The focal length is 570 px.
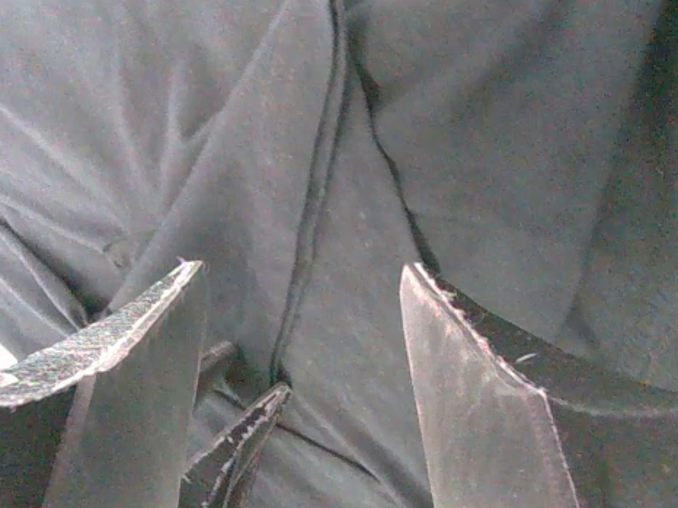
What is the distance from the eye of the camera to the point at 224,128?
225 mm

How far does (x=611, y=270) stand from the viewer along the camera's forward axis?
17.3cm

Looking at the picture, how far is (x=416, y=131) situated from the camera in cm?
18.8

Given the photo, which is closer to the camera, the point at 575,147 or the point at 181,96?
the point at 575,147

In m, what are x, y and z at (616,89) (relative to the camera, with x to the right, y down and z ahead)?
(0.074, -0.044, 0.150)

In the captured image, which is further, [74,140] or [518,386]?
[74,140]

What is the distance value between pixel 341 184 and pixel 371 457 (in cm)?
12.0

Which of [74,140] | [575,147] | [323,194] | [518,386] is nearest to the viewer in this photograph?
[518,386]

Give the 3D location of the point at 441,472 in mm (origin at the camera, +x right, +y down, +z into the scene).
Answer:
(20, 44, 114)

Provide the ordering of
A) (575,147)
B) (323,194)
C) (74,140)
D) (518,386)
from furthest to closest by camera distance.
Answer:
1. (74,140)
2. (323,194)
3. (575,147)
4. (518,386)

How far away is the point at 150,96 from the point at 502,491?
0.785 ft

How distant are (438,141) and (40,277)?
0.297m

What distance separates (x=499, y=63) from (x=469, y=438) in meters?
0.111

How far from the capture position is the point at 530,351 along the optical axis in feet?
0.289

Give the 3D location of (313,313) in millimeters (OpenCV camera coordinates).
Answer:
(-11, 25, 244)

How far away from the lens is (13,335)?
0.427 m

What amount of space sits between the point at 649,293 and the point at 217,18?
18.3 cm

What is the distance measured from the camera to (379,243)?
0.212 m

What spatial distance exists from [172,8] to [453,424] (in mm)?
208

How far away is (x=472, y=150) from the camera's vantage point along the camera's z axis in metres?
0.180

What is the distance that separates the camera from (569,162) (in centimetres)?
16.6

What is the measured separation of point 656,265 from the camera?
16.7 centimetres

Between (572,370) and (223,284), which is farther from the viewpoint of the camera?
(223,284)
